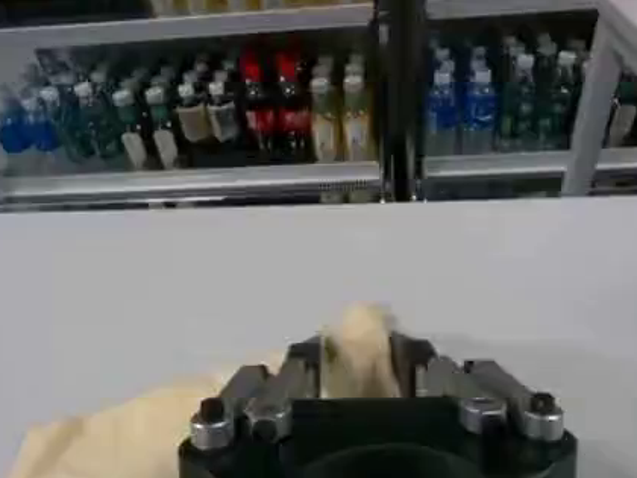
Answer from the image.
(1) Does point [514, 349] sit beyond the 18 inches mark from the camera? Reply YES or NO.
Solution: NO
(2) Does point [296, 56] sit beyond the 20 inches mark from the camera? Reply YES or NO.
Solution: YES
(3) Does point [598, 210] sit beyond the 20 inches mark from the camera? Reply YES or NO.
Solution: NO
(4) Does point [501, 140] sit beyond the 20 inches mark from the camera? Reply YES or NO.
Solution: YES
(5) Does point [455, 97] sit beyond the 67 inches mark from the camera? Reply YES or NO.
Solution: NO
(6) Does point [112, 313] sit beyond the 15 inches mark from the camera? Reply YES or NO.
Solution: NO
